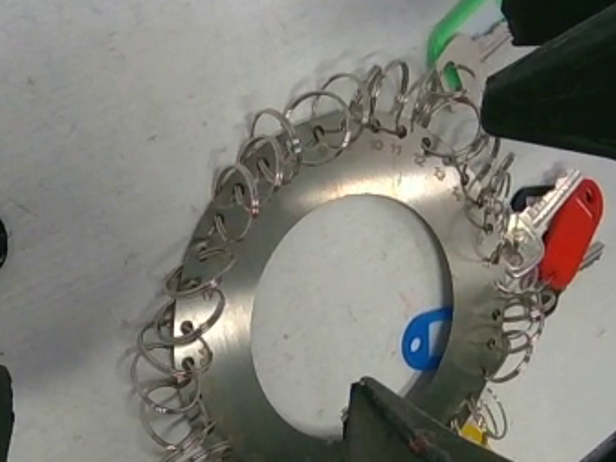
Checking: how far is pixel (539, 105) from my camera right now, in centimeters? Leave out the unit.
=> 16
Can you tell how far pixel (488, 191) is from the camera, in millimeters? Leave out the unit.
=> 286
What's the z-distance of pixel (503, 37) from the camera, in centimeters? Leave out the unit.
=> 28
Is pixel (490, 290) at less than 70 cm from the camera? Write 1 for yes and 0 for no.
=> 1
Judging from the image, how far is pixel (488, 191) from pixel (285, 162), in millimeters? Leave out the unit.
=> 92
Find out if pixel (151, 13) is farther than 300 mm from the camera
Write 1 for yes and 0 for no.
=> 0
